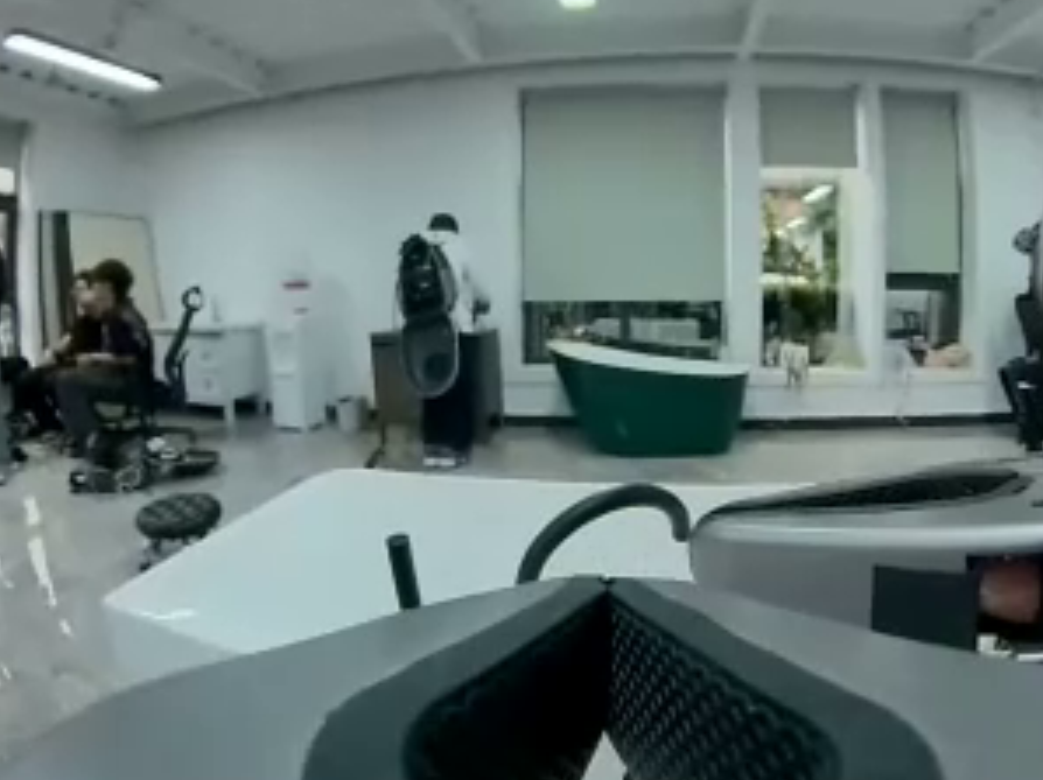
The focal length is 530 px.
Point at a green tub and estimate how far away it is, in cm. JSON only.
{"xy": [652, 390], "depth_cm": 312.1}
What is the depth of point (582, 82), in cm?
378.8
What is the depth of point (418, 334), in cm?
266.4
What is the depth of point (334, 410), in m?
3.868
